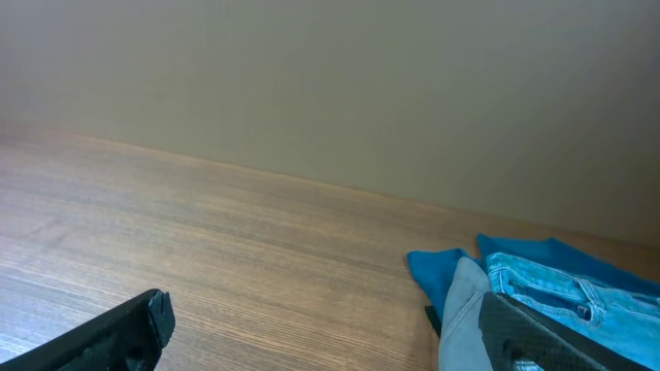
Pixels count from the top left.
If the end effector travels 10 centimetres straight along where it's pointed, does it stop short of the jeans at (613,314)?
yes
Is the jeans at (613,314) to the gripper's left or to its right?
The side of the gripper that the jeans at (613,314) is on is the right.
